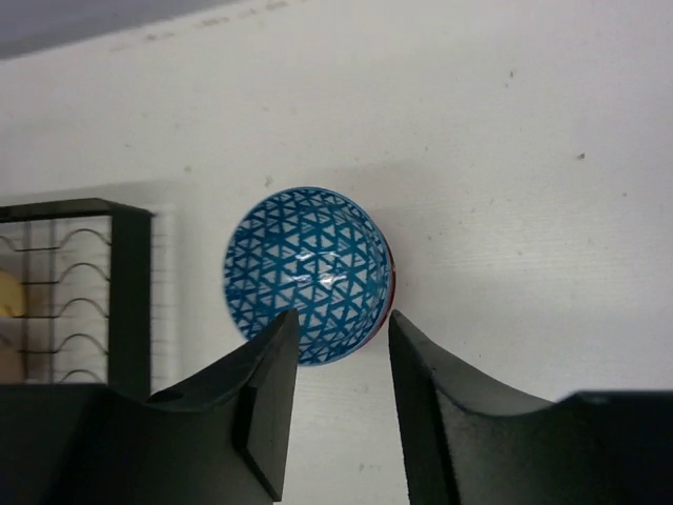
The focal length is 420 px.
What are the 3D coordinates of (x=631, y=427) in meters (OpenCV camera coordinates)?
(0.022, 0.013, 0.032)

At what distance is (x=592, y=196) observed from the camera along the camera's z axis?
301mm

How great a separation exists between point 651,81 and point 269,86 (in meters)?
0.305

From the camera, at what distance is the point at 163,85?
417mm

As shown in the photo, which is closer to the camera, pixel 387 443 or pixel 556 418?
pixel 556 418

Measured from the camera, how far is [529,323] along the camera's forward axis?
0.309 metres

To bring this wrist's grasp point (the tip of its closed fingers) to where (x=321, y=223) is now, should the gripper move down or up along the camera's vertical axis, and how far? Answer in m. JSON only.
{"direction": "up", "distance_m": 0.044}

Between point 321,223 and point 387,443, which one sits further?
point 387,443

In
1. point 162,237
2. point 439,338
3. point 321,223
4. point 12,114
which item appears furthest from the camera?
point 12,114

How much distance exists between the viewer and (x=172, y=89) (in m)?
0.414

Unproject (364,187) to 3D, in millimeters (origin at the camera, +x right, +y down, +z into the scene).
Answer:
(16, -60, 352)

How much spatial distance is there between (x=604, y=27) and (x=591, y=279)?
0.187 meters

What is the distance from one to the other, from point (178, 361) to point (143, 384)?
36 millimetres

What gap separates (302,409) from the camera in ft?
1.175

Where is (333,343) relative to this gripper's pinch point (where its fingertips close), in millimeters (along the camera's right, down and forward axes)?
(-6, 38, 125)

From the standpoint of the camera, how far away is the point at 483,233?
1.056ft

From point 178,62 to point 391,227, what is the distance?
0.913 feet

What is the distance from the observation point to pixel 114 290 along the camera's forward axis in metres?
0.346

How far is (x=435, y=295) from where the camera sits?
330mm

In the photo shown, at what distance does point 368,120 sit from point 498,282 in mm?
172

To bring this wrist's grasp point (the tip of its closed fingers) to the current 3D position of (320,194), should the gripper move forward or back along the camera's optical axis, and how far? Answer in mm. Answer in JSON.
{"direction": "forward", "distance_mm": 125}

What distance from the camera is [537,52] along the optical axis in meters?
0.316

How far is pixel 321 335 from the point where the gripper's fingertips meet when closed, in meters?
0.140

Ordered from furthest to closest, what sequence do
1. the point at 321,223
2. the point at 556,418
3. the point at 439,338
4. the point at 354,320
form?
the point at 439,338 → the point at 321,223 → the point at 354,320 → the point at 556,418

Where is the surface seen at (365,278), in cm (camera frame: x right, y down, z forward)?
(1.4, 1.3, 28.4)

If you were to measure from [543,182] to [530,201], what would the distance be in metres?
0.017

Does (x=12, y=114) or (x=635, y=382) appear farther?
(x=12, y=114)
